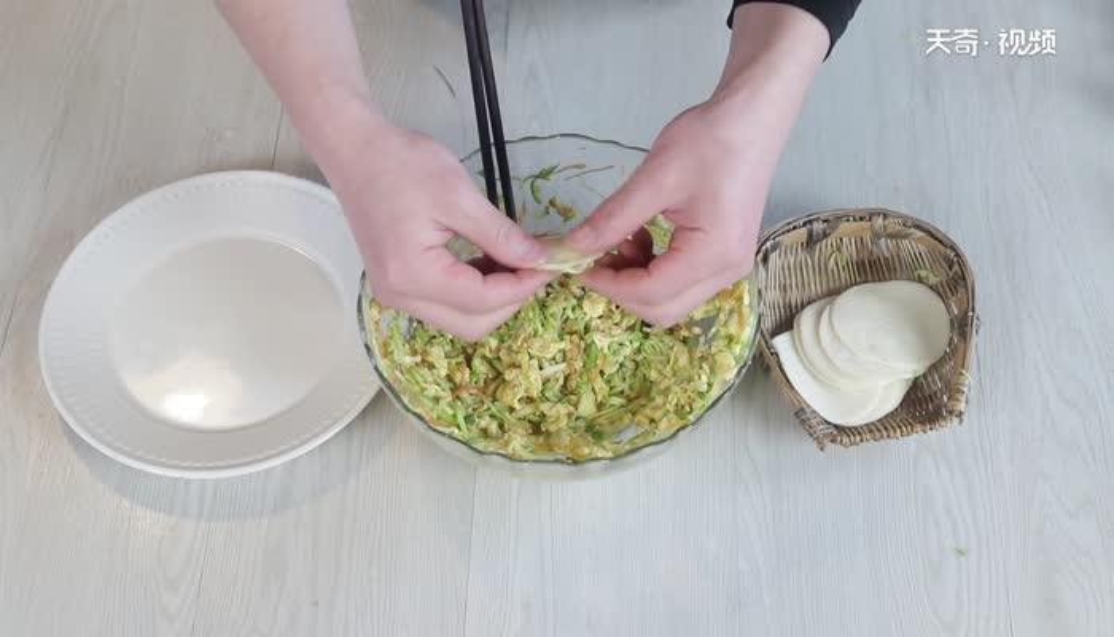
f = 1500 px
Could you tell me the width of the wicker basket at (871, 260) (cm)? Just the number.
15.6
The clear glass bowl at (535, 195): how wide (cm)? Just the number.
26.9
Before I do anything, I need to know how wide the white ceramic plate at (210, 325) is. Use cm. Just the number.
24.0
Give me the depth of the clear glass bowl at (535, 195). Use cm. Just the number.
102.9
what depth is the white ceramic plate at (210, 325) at
Use cm. Just the number.
107.8
How far do you reckon the clear glass bowl at (535, 195) is from the wicker basket at (871, 260) (cm)? Just the number.
24.6
